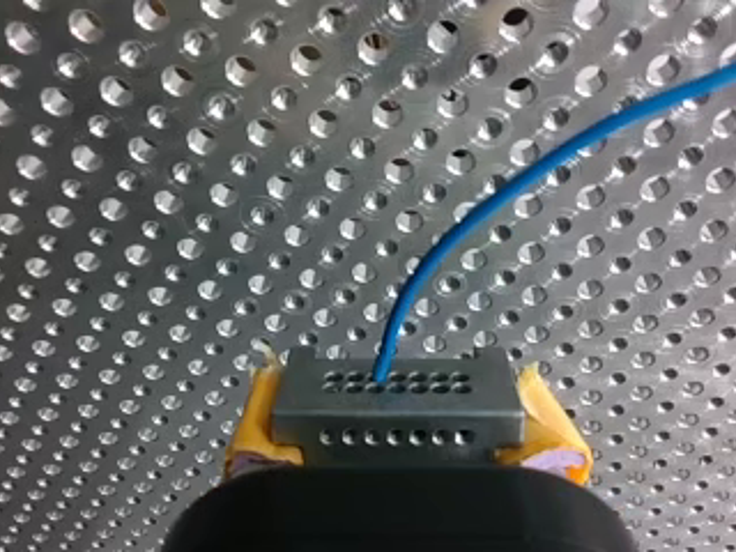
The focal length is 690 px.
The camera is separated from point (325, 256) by 25.2 centimetres.
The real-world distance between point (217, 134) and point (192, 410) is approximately 14.1 centimetres.
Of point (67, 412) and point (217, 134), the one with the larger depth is point (67, 412).
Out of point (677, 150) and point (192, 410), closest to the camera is point (677, 150).
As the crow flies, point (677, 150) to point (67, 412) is 27.3 centimetres.
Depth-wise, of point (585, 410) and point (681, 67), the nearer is point (681, 67).
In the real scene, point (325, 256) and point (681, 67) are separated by 12.9 centimetres, point to point.
